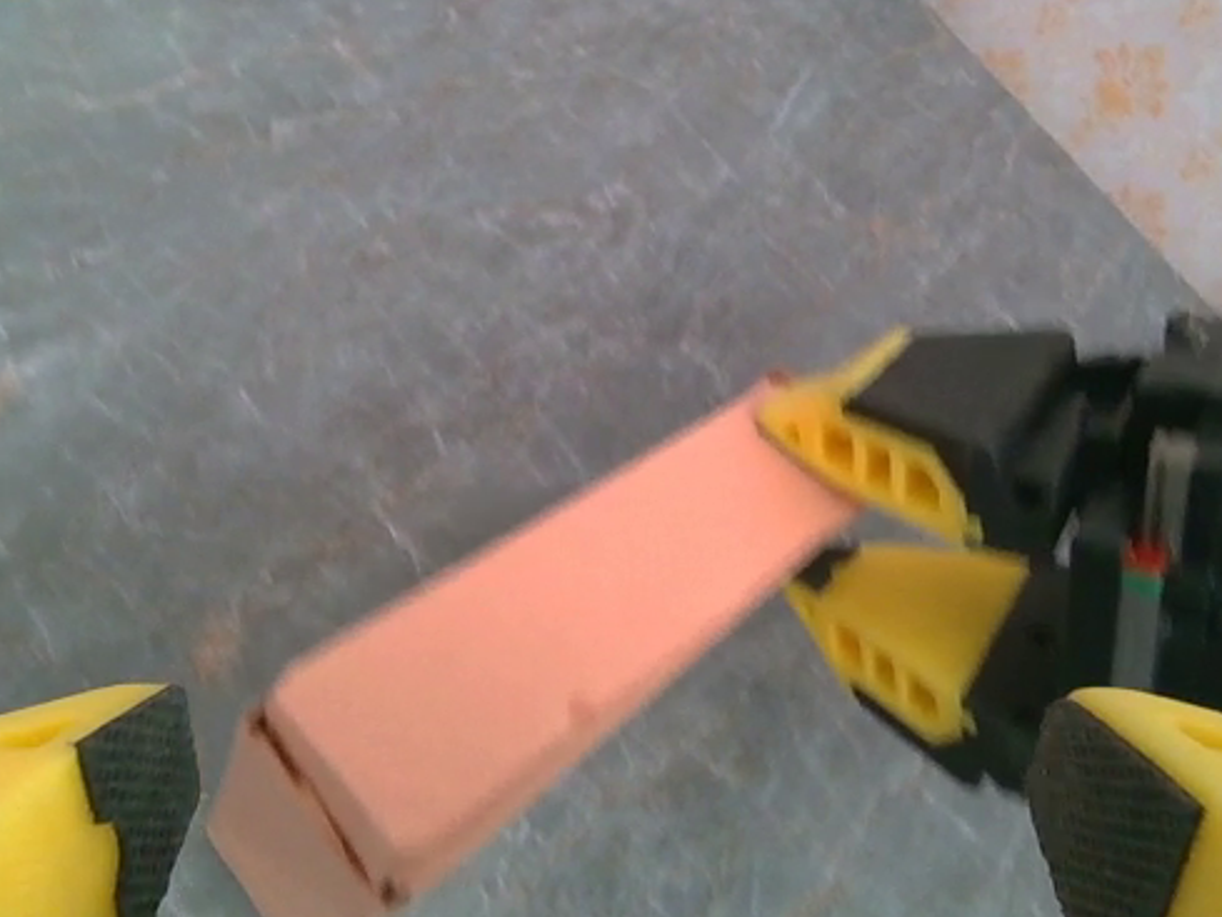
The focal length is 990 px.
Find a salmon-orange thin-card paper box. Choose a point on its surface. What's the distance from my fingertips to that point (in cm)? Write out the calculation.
Where the fingertips would meet: pixel (620, 733), depth ~ 9.4 cm
Salmon-orange thin-card paper box: pixel (411, 735), depth ~ 16.4 cm
Forward = object depth - fingertip depth = 16.4 - 9.4 = 7.0 cm
Right of the fingertips ~ -3.4 cm
Down from the fingertips ~ 2.7 cm
Total distance = sqrt(forward**2 + right**2 + down**2) = sqrt(7.0**2 + (-3.4)**2 + 2.7**2) = 8.2 cm
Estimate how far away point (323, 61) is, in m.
0.418
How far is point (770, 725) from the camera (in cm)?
31.1
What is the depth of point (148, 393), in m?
0.301
